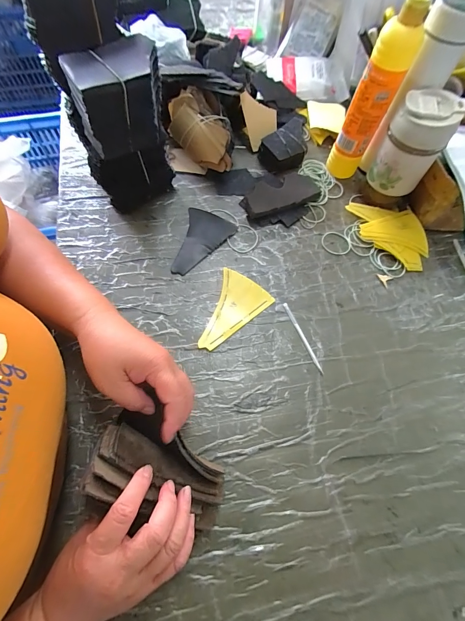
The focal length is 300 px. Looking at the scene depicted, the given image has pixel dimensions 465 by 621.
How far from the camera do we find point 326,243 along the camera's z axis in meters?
0.479

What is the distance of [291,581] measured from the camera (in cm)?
30.0

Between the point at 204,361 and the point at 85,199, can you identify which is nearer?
the point at 204,361

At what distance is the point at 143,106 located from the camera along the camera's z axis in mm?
348

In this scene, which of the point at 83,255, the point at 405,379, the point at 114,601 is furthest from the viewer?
the point at 83,255

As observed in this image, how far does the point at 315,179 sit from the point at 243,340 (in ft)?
1.059

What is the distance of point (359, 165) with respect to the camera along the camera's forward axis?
0.531 m

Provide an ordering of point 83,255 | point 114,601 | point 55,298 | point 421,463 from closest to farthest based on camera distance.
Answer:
point 114,601
point 55,298
point 421,463
point 83,255

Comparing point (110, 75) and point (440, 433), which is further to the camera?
point (440, 433)

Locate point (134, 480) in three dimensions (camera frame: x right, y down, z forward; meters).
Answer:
(-0.087, 0.150, 0.264)

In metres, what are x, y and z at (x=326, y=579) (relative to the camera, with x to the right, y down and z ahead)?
(0.094, 0.270, 0.301)

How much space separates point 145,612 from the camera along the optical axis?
0.922 feet

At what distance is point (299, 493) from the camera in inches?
13.09

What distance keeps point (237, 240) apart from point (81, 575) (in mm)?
413

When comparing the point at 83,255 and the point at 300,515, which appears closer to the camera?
the point at 300,515

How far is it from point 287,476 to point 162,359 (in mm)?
200

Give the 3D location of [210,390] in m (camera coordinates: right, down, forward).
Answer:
(-0.027, 0.100, 0.375)

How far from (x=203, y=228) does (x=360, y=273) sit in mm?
255

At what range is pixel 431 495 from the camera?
33.9 centimetres

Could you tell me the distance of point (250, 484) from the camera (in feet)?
1.094

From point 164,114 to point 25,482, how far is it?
560 millimetres

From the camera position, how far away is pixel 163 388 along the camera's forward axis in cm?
27.7

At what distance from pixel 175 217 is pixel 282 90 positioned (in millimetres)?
344
